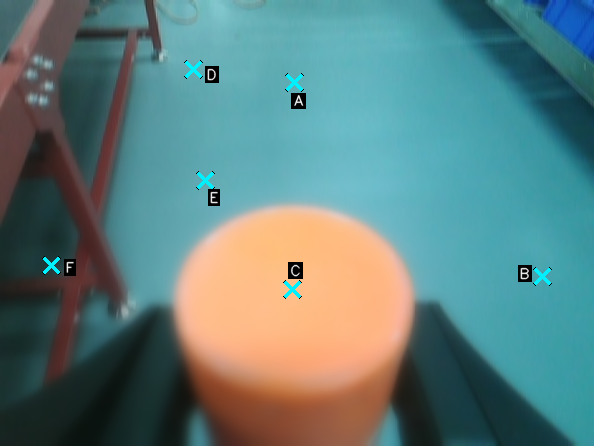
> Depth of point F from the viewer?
137cm
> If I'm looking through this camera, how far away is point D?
218cm
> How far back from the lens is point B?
137cm
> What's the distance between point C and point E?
156cm
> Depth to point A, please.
211cm
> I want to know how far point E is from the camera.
163cm
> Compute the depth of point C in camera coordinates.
10cm
